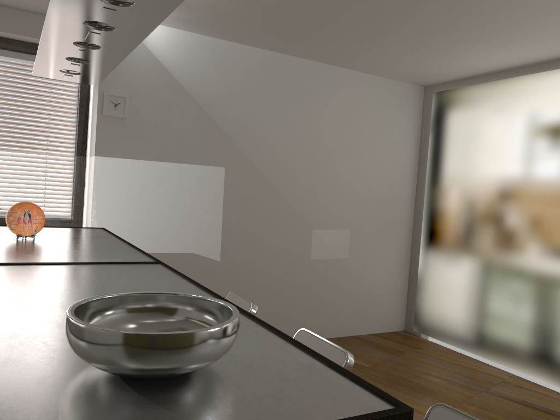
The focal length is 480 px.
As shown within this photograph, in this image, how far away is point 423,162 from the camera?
17.6ft

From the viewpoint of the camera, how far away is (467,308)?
4.75m

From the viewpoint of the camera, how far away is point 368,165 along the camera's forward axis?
16.7ft

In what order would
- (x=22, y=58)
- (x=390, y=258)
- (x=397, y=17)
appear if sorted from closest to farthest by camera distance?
1. (x=397, y=17)
2. (x=22, y=58)
3. (x=390, y=258)

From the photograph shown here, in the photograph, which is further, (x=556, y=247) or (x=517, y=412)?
(x=556, y=247)

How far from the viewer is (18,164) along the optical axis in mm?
3787

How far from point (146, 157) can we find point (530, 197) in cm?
330

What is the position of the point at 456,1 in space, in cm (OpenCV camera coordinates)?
(112, -132, 307)

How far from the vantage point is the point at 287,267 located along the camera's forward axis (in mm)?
4697

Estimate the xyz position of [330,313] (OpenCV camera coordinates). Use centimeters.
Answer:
(51, 106, 498)

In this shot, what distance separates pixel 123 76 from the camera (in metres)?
3.84

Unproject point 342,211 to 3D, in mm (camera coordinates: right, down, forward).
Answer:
(636, 14, 4971)

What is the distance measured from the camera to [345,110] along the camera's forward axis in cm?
490

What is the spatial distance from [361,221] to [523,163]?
1.61 metres

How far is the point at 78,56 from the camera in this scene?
2.06 metres

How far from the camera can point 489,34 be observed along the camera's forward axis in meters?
3.62

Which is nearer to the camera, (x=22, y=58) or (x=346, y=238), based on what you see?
(x=22, y=58)

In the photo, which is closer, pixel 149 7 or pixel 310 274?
pixel 149 7

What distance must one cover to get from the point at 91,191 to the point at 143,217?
450 millimetres

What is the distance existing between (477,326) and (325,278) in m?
1.51

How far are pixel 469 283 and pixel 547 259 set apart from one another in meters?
0.83

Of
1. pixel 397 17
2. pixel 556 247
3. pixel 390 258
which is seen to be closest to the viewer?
pixel 397 17

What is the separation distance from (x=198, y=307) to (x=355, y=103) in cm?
424
